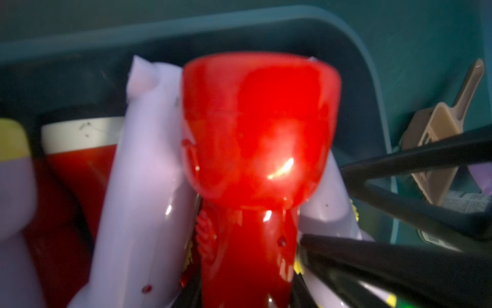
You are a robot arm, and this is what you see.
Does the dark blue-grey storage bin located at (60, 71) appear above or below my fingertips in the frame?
above
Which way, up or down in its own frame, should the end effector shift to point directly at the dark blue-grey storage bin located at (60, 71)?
up
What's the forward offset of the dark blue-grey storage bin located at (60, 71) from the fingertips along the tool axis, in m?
about 0.031 m
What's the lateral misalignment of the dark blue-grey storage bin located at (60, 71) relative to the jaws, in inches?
3.5 in left
